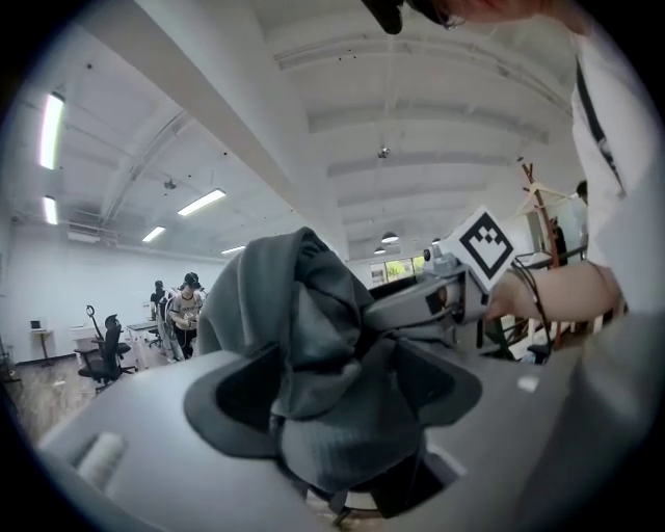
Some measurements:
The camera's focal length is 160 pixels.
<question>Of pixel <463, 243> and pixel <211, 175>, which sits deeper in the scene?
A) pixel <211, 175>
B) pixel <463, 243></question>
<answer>A</answer>
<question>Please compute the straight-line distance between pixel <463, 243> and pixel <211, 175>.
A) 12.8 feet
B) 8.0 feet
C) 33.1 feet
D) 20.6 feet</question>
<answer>A</answer>
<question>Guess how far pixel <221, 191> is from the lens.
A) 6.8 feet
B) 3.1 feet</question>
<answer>A</answer>
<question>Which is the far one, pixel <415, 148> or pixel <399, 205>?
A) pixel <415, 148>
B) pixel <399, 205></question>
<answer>B</answer>
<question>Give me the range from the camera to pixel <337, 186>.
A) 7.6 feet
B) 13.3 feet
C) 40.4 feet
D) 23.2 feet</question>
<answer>B</answer>
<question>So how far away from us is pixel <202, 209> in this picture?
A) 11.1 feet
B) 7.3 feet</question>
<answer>A</answer>
